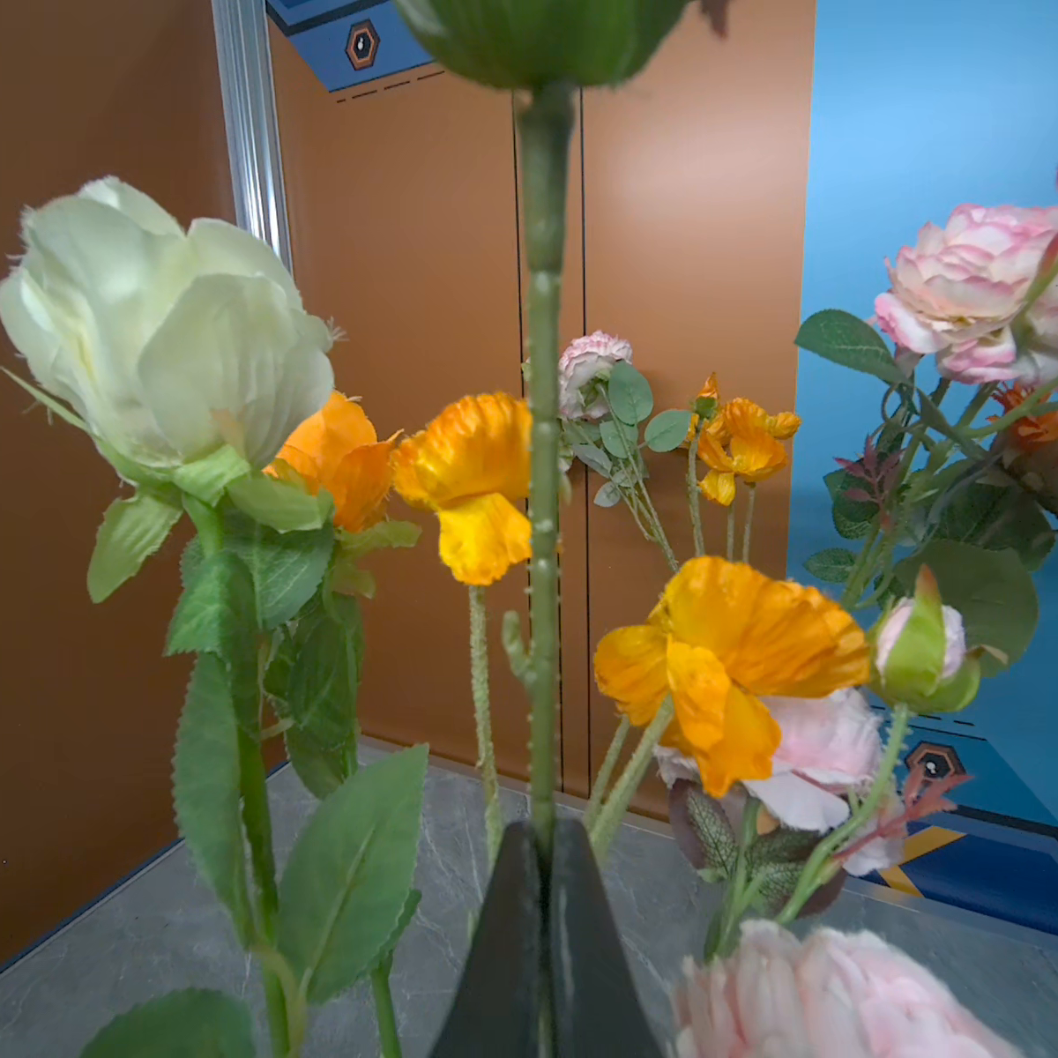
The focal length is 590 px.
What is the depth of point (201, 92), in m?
0.668
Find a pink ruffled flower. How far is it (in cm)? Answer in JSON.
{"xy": [963, 277], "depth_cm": 19.5}
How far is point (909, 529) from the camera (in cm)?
26.8
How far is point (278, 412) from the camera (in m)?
0.139
